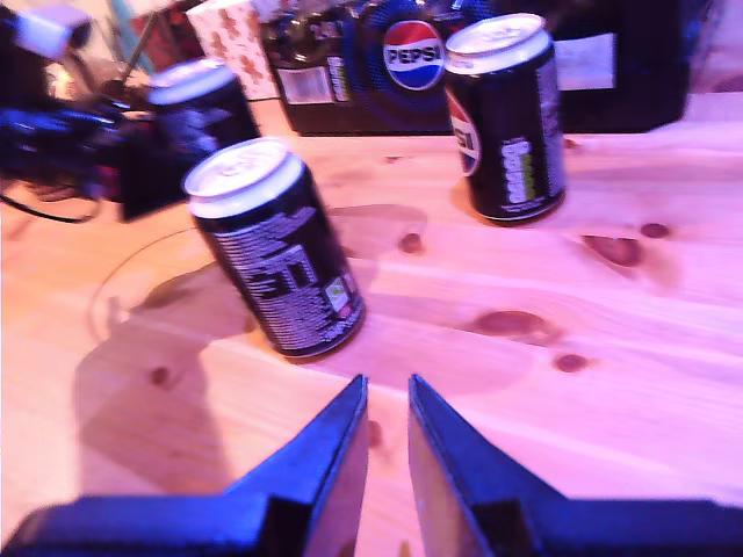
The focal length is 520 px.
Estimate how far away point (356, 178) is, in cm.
47.4
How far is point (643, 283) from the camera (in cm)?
28.3
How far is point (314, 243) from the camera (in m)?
0.268
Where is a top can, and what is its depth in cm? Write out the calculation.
Pixel: (496, 43)
Edge pixels: (448, 55), (545, 31)
Apparent size = √((545 − 448)² + (55 − 31)²) = 100 px
Actual size ≈ 5.4 cm
Depth = focal length × actual size ÷ apparent size = 520 × 5.4 ÷ 100 = 28.1 cm
